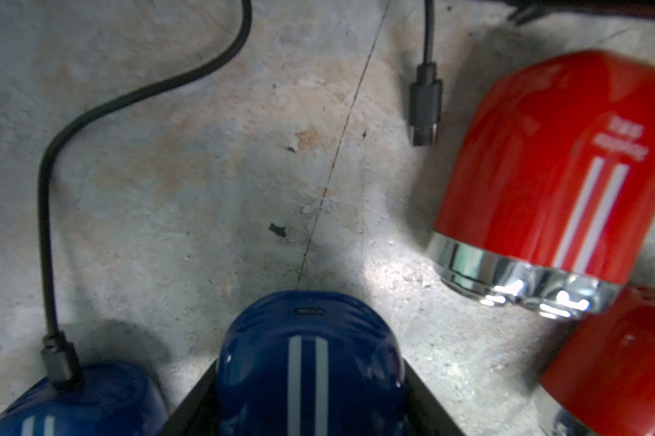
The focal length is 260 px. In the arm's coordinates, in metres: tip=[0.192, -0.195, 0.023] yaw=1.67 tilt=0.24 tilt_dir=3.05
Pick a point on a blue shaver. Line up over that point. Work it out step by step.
Blue shaver: pixel (308, 385)
Where the gripper would land: (307, 336)
Error right in the image ≈ -0.001 m
Error up in the image ≈ 0.018 m, ignoring height (the point only appears below the landing spot because of the viewpoint)
Image right, in the arm's axes = (cos(yaw), sin(yaw)) = (cos(1.67), sin(1.67)) = (-0.099, 0.995)
Image up, in the arm's axes = (-sin(yaw), cos(yaw)) = (-0.995, -0.099)
Move = error right × image right + error up × image up = -0.001 × (-0.099, 0.995) + 0.018 × (-0.995, -0.099) = (-0.018, -0.003) m
Target = tip + move = (0.192, -0.195) + (-0.018, -0.003) = (0.174, -0.198) m
Distance to move = √((-0.018)² + (-0.003)²) = 0.018 m
Lined up before moving (within 0.02 m)? 0.018 < 0.02, so yes
